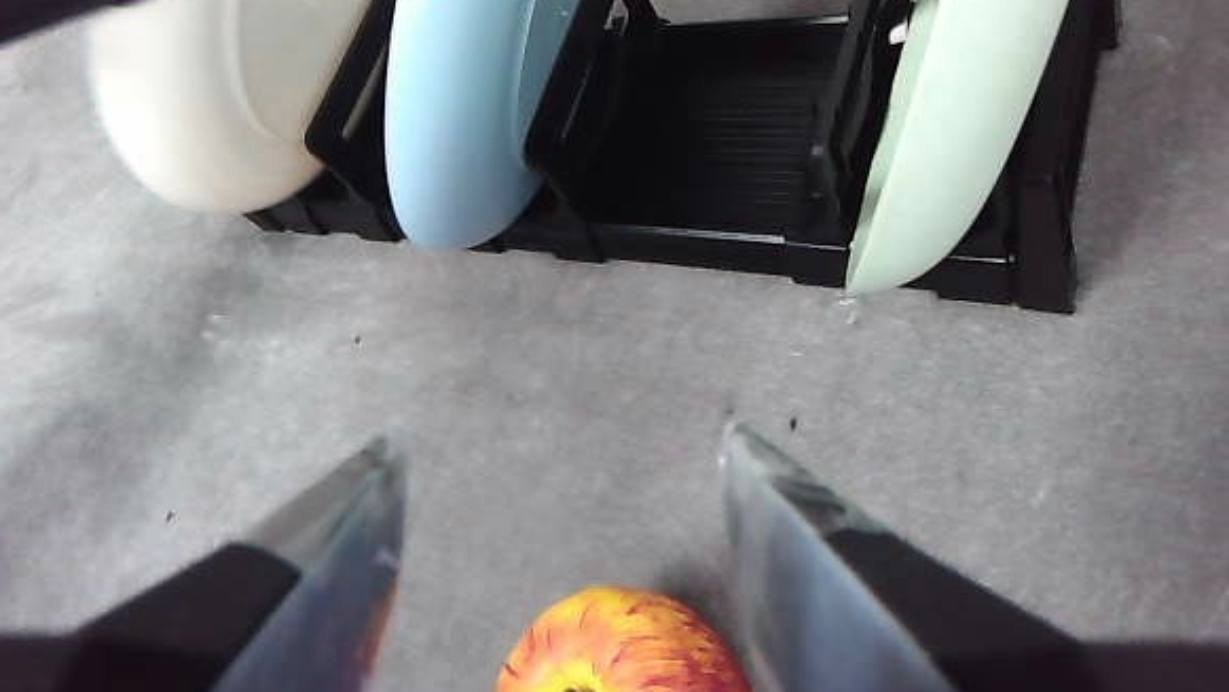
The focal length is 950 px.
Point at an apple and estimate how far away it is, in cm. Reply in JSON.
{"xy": [625, 648], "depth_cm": 25.7}
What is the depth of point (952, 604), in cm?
8.6
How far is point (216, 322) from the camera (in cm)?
50.4
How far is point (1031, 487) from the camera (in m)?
0.288
